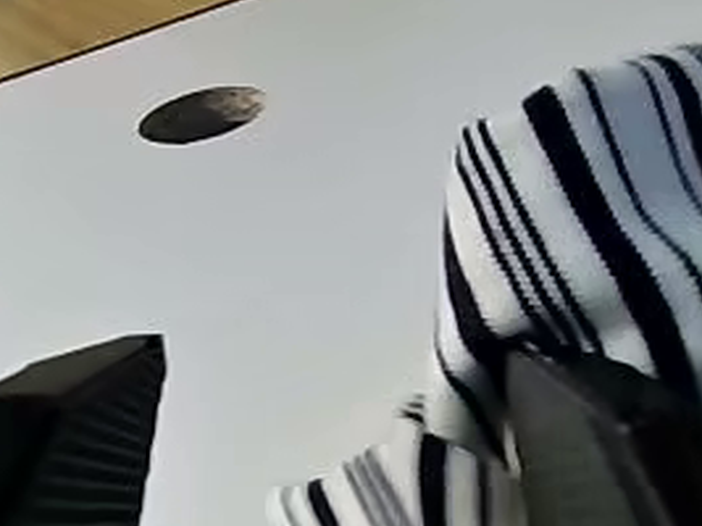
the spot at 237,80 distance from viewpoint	338 mm
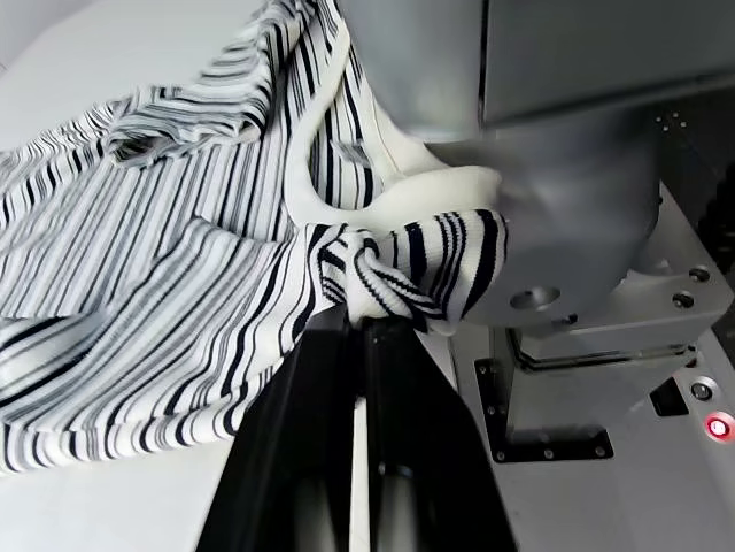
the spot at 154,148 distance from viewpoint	276 mm
